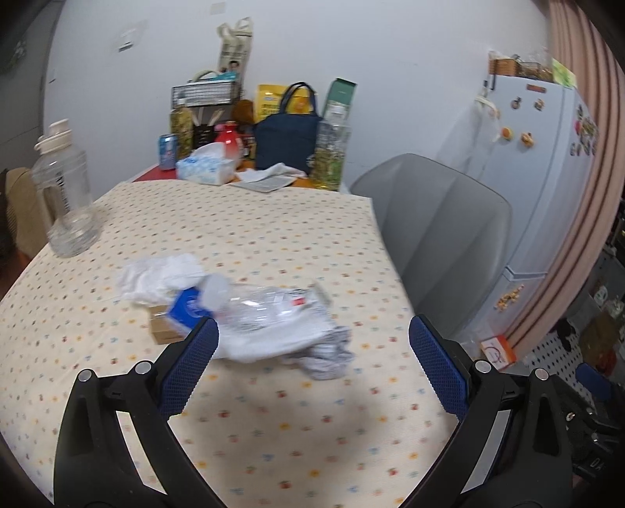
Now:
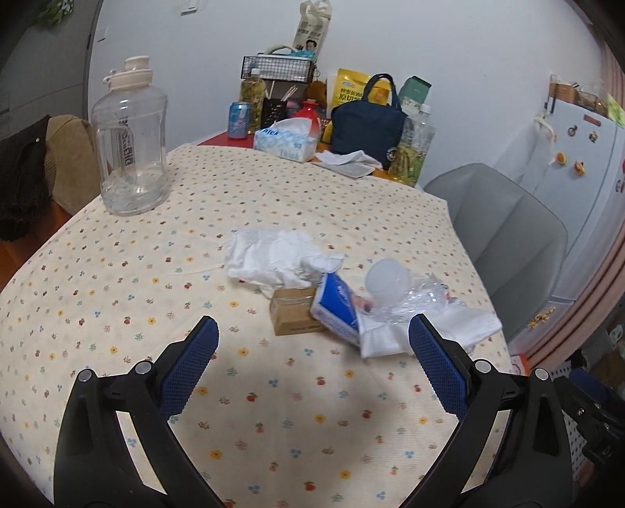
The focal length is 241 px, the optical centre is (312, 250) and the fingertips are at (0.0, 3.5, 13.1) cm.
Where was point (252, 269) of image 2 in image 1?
[137, 292]
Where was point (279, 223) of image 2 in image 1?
[180, 249]
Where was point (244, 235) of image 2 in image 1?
[136, 265]
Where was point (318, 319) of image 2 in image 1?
[173, 329]
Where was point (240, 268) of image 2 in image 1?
[131, 292]
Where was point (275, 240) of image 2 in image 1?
[166, 265]
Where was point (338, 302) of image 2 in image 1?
[185, 314]
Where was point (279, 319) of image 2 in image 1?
[151, 330]
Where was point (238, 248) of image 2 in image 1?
[130, 276]
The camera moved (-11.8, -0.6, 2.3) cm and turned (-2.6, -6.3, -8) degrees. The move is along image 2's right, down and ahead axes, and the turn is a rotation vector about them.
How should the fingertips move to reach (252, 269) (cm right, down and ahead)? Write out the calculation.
Match in image 1: (137, 292)
Lens distortion: too large to triangulate
Estimated depth ≈ 21.6 cm
Right of the camera = (x - centre x) · depth / focal length = (252 - 312) · 21.6 / 241 = -5.4 cm
Down from the camera = (y - centre y) · depth / focal length = (269 - 250) · 21.6 / 241 = 1.7 cm
From the fingertips = (right, down, depth) - fingertips = (-5.4, 1.7, 21.6) - (0.0, 3.5, 13.1) = (-5.4, -1.8, 8.5) cm
Between the fingers? no
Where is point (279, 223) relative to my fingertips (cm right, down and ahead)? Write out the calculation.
Match in image 1: (180, 249)
Lens distortion: too large to triangulate
Estimated depth ≈ 33.1 cm
Right of the camera = (x - centre x) · depth / focal length = (279 - 312) · 33.1 / 241 = -4.5 cm
Down from the camera = (y - centre y) · depth / focal length = (223 - 250) · 33.1 / 241 = -3.7 cm
From the fingertips = (right, down, depth) - fingertips = (-4.5, -3.7, 33.1) - (0.0, 3.5, 13.1) = (-4.5, -7.2, 20.0) cm
Between the fingers? no
